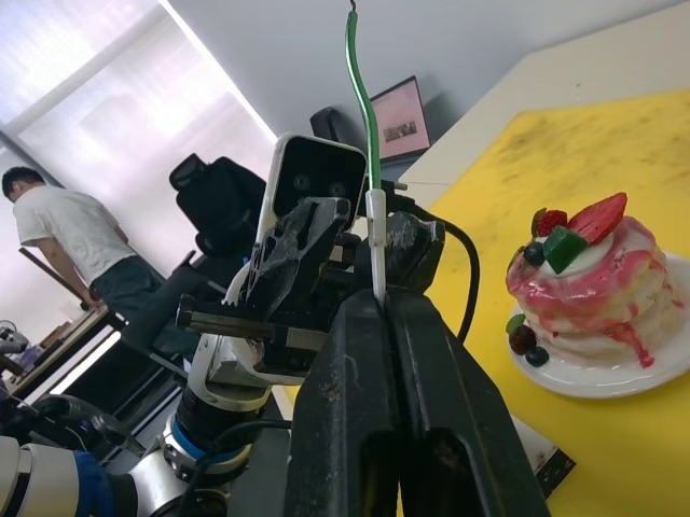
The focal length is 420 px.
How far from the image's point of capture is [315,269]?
0.131 metres

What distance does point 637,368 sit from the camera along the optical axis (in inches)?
9.13

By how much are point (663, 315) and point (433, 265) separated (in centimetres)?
18.7

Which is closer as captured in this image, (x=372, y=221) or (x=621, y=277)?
(x=372, y=221)

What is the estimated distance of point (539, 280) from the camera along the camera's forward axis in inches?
9.82

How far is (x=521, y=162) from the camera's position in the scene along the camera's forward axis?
1.725 ft

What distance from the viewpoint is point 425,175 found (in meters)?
0.736

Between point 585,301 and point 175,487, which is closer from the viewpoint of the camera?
point 585,301

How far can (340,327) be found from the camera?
0.247 ft

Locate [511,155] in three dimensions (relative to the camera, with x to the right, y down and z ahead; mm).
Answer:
(221, -134, 555)

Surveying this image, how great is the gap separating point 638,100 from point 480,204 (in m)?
0.202

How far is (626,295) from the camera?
222 mm

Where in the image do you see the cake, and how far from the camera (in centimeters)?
(598, 303), 22.5 centimeters

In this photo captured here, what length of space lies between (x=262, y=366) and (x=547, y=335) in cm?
18.6

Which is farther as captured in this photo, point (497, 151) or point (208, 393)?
point (497, 151)

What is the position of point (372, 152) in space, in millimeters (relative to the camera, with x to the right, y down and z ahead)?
(7, -27, 110)

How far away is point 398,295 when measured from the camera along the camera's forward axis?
8.7 centimetres
